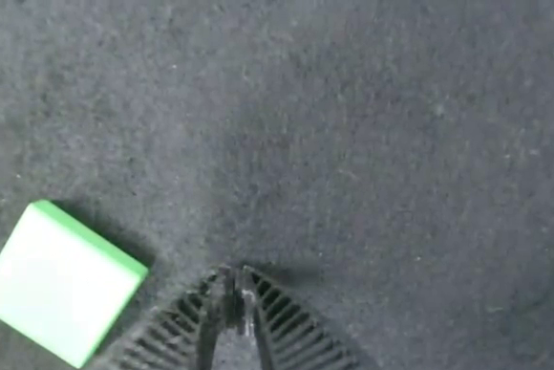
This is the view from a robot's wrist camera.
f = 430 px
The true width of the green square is 0.036 m.
